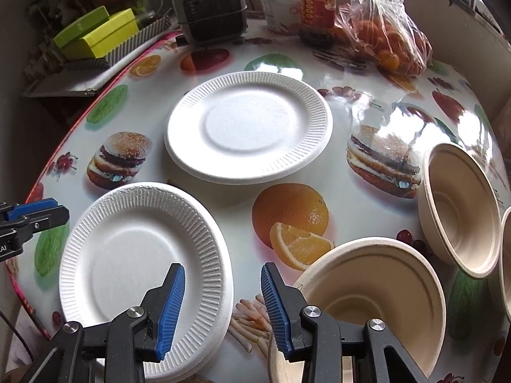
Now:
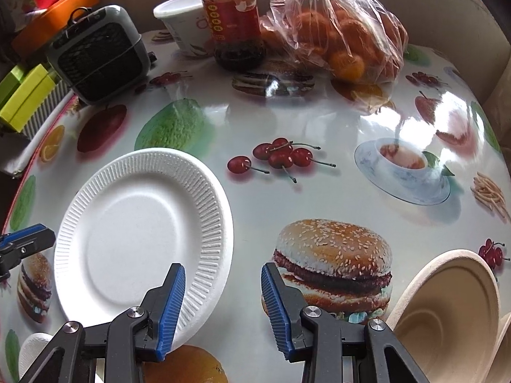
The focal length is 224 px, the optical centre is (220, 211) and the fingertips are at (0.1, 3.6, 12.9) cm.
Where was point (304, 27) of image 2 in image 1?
[364, 29]
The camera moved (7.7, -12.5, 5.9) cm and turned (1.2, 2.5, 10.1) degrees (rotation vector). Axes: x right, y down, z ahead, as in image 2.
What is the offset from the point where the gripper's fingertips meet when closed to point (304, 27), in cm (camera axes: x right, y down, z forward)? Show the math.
In image 1: (364, 29)
Lens distortion: too large to triangulate
Estimated depth: about 17.5 cm
Right of the camera: about 9.5 cm
Down from the camera: about -20.8 cm
From the fingertips = (right, down, depth) - fingertips = (9.5, -20.8, 17.5) - (0.1, 3.6, 12.9) = (9.4, -24.4, 4.6) cm
Would the fingertips close on that exact spot? no
